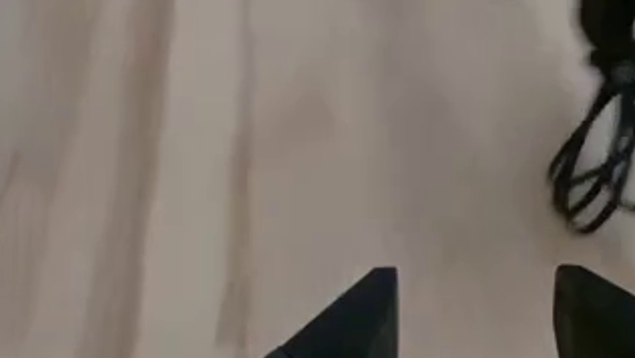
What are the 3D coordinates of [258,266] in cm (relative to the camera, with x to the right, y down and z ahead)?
(-2.6, 4.1, 31.1)

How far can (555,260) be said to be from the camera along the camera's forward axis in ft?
1.000

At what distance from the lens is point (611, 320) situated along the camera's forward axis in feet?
0.255

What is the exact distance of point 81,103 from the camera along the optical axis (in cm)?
38.0

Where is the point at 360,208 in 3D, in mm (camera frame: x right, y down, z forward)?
(23, 15, 328)

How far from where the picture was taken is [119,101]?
14.93 inches

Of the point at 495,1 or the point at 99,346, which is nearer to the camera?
the point at 99,346

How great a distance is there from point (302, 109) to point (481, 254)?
0.432 ft

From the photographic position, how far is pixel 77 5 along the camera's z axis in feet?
1.420

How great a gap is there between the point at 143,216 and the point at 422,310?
5.64 inches

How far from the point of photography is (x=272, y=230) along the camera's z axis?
0.323 metres

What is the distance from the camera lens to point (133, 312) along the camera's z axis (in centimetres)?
29.9

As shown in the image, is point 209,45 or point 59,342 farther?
point 209,45

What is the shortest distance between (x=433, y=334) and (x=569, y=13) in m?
0.256

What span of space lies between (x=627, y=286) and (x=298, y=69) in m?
0.220

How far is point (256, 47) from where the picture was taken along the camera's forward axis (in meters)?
0.405

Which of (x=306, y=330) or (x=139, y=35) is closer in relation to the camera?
(x=306, y=330)
